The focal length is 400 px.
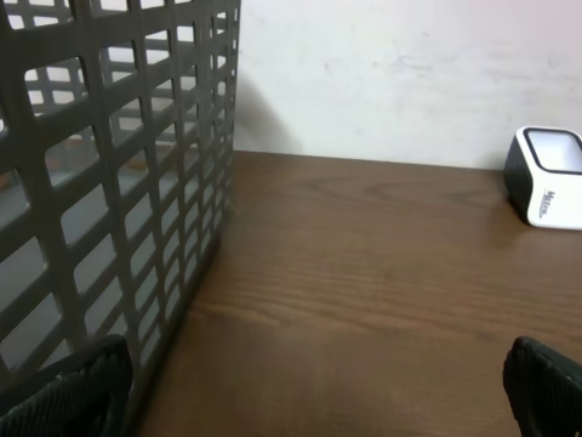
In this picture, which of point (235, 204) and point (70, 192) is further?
point (235, 204)

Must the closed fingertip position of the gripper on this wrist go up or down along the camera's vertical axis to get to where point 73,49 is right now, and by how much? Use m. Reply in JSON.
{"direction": "up", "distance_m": 0.088}

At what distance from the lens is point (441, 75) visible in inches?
20.19

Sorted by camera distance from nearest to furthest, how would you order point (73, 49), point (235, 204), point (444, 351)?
point (73, 49), point (444, 351), point (235, 204)

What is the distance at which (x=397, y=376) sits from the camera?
0.915ft

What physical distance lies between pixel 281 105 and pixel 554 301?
40.6cm

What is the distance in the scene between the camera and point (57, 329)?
14.8cm

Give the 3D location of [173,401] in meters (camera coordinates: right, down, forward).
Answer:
(-0.077, 0.121, 0.265)

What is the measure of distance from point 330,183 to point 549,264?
27.5 cm

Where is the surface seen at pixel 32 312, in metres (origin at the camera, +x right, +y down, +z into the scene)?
(-0.089, 0.032, 0.140)

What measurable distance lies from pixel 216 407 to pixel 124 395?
17.9 centimetres

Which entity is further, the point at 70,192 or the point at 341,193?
the point at 341,193

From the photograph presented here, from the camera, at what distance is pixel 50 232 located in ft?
0.44

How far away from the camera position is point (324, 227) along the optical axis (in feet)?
1.46

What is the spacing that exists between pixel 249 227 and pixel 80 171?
300 millimetres

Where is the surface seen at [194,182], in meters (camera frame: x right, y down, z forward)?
(-0.067, -0.025, 0.279)

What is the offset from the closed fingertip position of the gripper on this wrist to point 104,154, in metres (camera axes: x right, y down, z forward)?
(-0.078, -0.059, 0.063)

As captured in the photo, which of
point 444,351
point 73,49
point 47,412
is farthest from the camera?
point 444,351

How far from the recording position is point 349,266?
1.265 feet

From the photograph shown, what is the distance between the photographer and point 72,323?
0.15m

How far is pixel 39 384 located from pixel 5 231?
6.1 centimetres

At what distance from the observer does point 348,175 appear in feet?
1.82

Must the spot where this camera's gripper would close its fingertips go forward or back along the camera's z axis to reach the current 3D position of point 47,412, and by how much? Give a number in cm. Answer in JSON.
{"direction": "back", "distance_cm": 2.2}

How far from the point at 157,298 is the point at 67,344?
8.6 cm

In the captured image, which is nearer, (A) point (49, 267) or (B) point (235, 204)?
(A) point (49, 267)

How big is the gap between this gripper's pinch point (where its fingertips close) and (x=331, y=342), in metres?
0.22

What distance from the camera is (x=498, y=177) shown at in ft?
1.83
